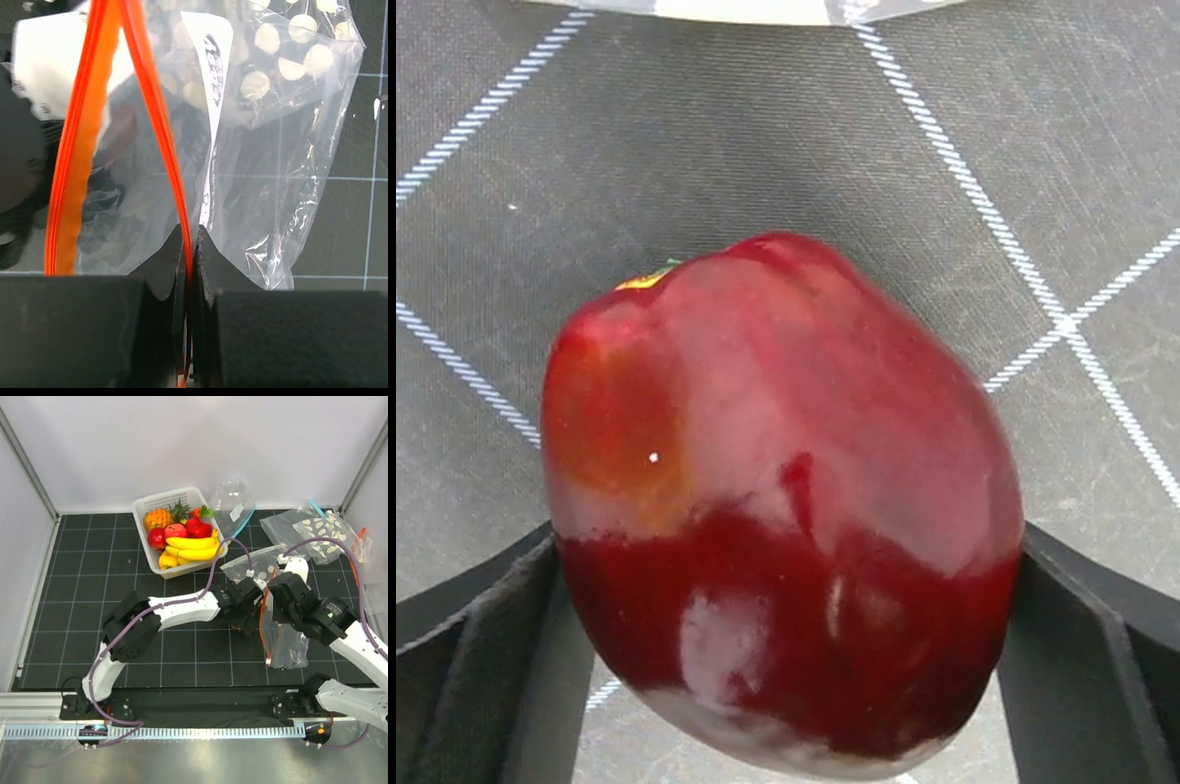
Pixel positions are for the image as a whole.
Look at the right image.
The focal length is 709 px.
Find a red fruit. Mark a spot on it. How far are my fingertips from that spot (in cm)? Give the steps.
Where the fingertips would meet: pixel (795, 522), depth ≈ 14.9 cm
Red fruit: pixel (775, 522), depth ≈ 9.2 cm
Forward = object depth − fingertip depth = 9.2 − 14.9 = -5.7 cm
Right of the fingertips ≈ -0.1 cm
Down from the fingertips ≈ -0.7 cm
Total distance = √(forward² + right² + down²) = √((-5.7)² + (-0.1)² + (-0.7)²) = 5.7 cm
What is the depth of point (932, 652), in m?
0.101
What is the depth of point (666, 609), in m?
0.099
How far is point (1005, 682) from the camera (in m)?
0.125
